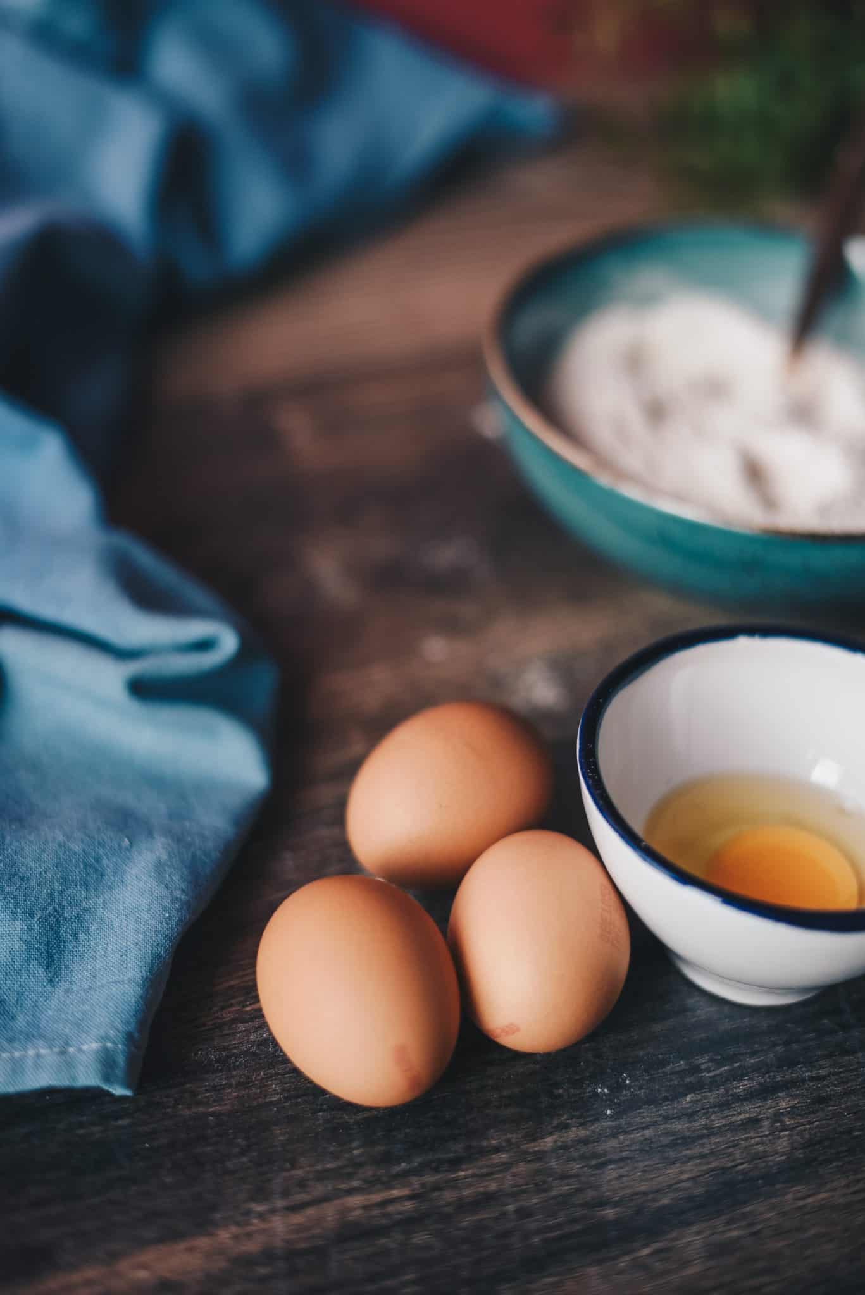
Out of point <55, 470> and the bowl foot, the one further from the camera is point <55, 470>.
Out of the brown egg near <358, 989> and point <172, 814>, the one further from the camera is point <172, 814>.
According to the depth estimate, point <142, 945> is 14.6 in from the camera.
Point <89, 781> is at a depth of 16.3 in.
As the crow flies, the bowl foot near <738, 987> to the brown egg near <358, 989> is 3.7 in.
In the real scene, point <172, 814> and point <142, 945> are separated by 1.7 in, point to point.
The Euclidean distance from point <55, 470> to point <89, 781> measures 4.4 in.
